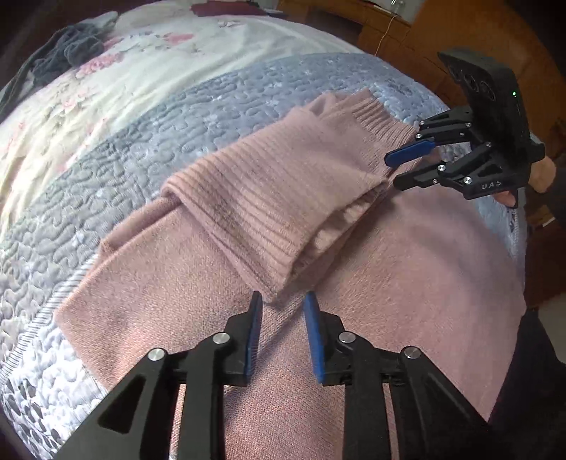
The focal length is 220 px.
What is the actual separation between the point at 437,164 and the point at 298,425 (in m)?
0.243

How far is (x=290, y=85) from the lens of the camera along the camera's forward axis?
286 mm

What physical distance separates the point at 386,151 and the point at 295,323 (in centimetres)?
22.5

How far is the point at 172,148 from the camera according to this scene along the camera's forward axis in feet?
0.704

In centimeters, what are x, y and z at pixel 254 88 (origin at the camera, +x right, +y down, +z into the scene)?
(-4.4, -23.7, 27.5)

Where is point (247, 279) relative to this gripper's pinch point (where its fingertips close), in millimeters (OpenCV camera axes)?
(-27, -6, 31)

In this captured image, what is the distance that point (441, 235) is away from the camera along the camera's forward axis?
204mm

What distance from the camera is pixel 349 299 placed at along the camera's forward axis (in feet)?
0.555

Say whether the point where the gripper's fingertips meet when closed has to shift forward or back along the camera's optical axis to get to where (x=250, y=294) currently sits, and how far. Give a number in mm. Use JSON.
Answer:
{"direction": "forward", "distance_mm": 29}

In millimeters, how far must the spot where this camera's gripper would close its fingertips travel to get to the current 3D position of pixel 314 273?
49

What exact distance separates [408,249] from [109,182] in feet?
1.105

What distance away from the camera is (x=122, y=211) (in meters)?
0.178

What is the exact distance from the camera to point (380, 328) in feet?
0.528

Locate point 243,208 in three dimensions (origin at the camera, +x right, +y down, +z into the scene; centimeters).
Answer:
(-3.1, -2.5, 16.8)

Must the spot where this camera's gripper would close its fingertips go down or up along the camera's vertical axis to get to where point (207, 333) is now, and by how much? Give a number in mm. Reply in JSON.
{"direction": "down", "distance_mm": 33}

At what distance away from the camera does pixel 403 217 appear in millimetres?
207

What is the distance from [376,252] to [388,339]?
81 millimetres

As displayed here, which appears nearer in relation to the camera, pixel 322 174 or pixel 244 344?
pixel 244 344

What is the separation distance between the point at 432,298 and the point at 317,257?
131 mm

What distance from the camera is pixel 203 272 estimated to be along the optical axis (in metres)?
0.162

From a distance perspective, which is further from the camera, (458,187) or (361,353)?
(458,187)

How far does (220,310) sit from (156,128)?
0.241 meters

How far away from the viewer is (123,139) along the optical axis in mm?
208

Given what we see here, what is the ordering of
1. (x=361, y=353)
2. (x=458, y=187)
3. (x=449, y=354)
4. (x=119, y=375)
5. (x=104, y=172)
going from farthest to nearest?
(x=104, y=172) > (x=449, y=354) > (x=458, y=187) > (x=119, y=375) > (x=361, y=353)

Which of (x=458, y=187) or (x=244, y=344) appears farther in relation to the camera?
(x=458, y=187)

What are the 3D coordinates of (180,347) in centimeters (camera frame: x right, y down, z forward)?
(-7.6, 7.8, 13.3)

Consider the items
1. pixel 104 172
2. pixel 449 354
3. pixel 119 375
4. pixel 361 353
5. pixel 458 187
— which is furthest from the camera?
pixel 104 172
